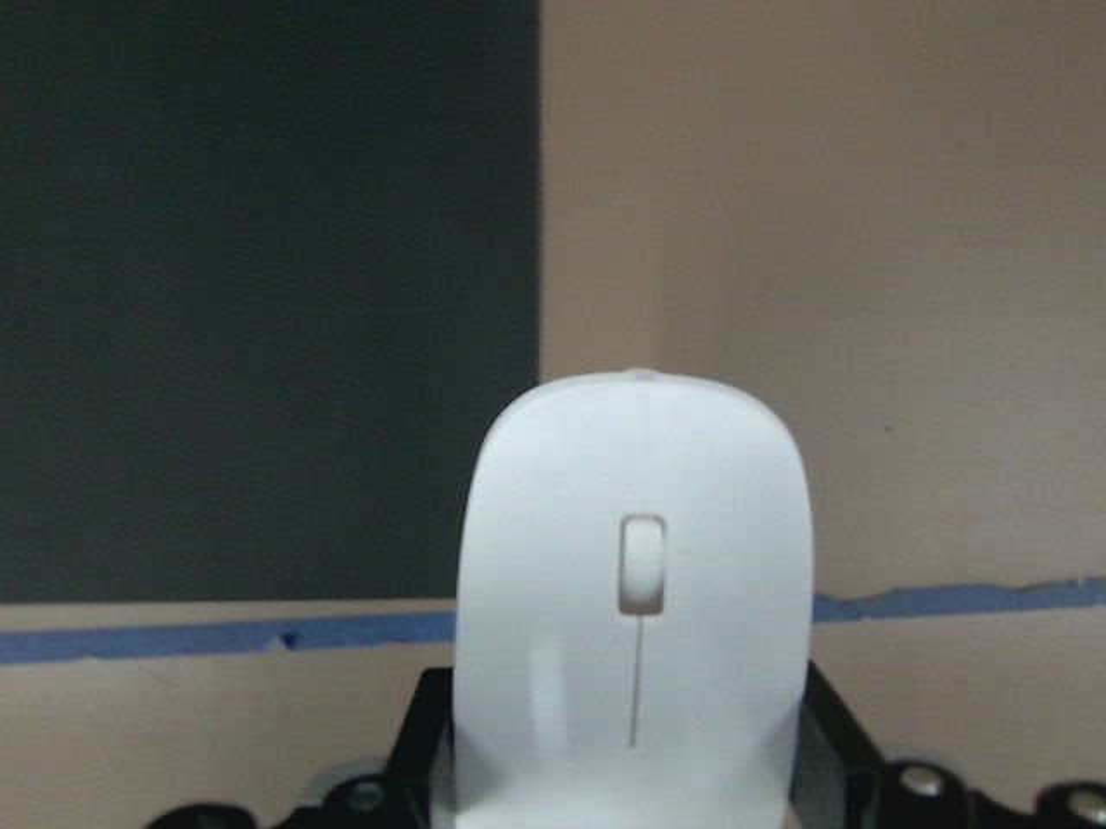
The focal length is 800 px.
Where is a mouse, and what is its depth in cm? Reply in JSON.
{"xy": [635, 574], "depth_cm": 13.2}
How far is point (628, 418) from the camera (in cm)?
13.2
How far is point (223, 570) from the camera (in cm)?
22.9
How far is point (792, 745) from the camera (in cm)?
13.8
